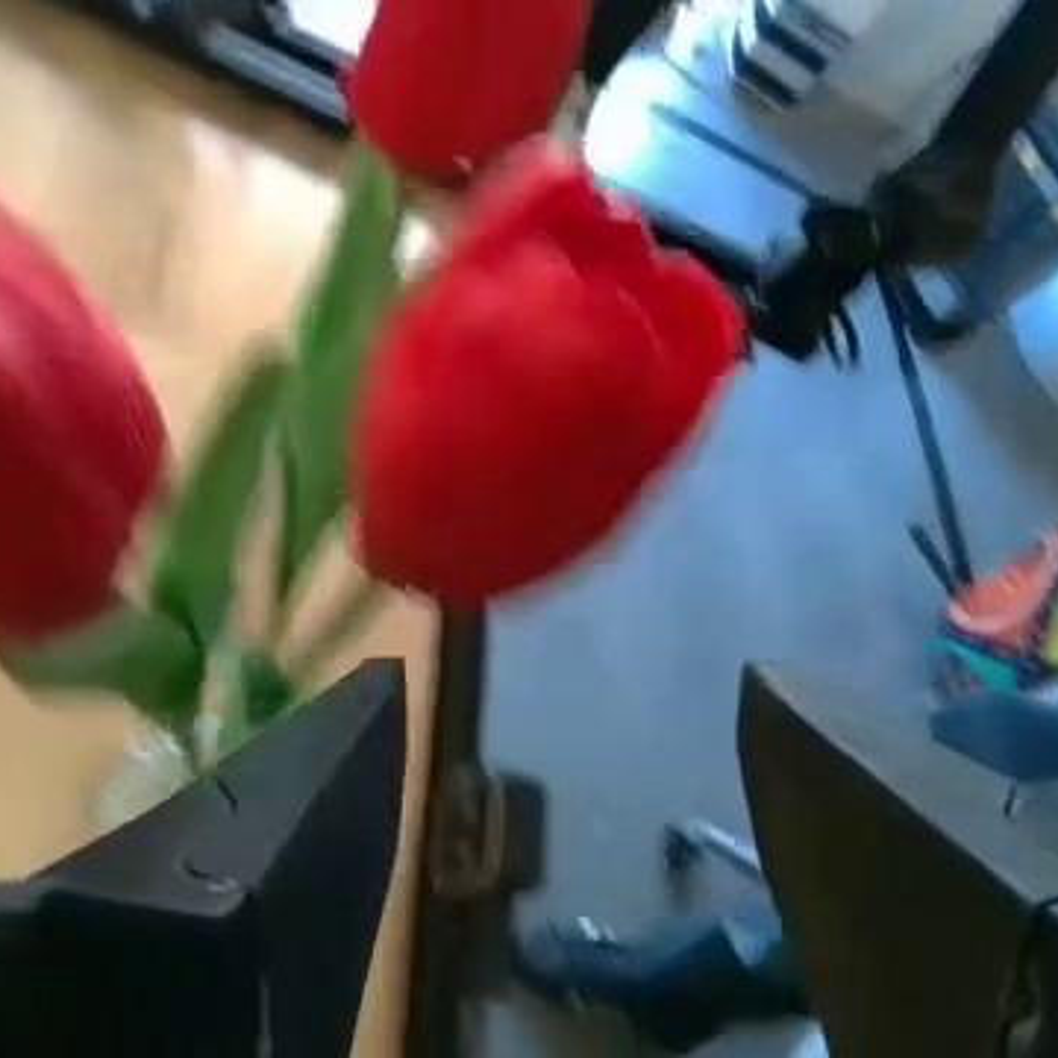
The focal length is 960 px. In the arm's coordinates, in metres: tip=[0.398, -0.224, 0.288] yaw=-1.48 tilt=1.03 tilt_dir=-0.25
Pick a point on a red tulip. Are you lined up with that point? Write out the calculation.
Red tulip: at (553, 357)
Where the gripper would land if lowered straight down: (70, 1016)
Gap right in the image ≈ -0.006 m (measured in the arm's xy plane; from this camera angle, the point appears right of the landing spot)
Gap up in the image ≈ 0.041 m
Image right, in the arm's axes = (cos(yaw), sin(yaw)) = (cos(-1.48), sin(-1.48)) = (0.091, -0.996)
Image up, in the arm's axes = (-sin(yaw), cos(yaw)) = (0.996, 0.091)
Move = gap right × image right + gap up × image up = -0.006 × (0.091, -0.996) + 0.041 × (0.996, 0.091) = (0.040, 0.010) m
Goal = tip + move = (0.398, -0.224) + (0.040, 0.010) = (0.438, -0.214) m
Length of the move = √(0.040² + 0.010²) = 0.041 m
Lined up (within 0.02 m)? 0.041 ≥ 0.02, so no
